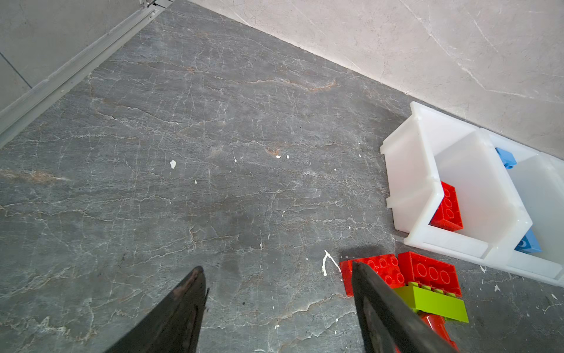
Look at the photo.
<question>Of two statements, 'the blue lego at (x=510, y=161) is left of the centre' and 'the blue lego at (x=510, y=161) is right of the centre', which is true, the second or the first?
(A) the first (B) the second</question>
<answer>B</answer>
<question>In a y-up frame laid over the photo, is the y component of the offset vector from the blue lego at (x=510, y=161) toward the red lego at (x=447, y=219) positive or negative?
(A) negative (B) positive</question>
<answer>A</answer>
<question>If this photo were printed and then turned round through a half circle, which side would the blue lego at (x=510, y=161) be on, left or right?
(A) right (B) left</question>
<answer>B</answer>
<question>To drag a selection box from the center of the lime green plastic brick at (x=421, y=299) to the center of the red lego at (x=447, y=219) in top-origin pixel coordinates, would the y displacement be positive or negative?
(A) positive (B) negative</question>
<answer>B</answer>
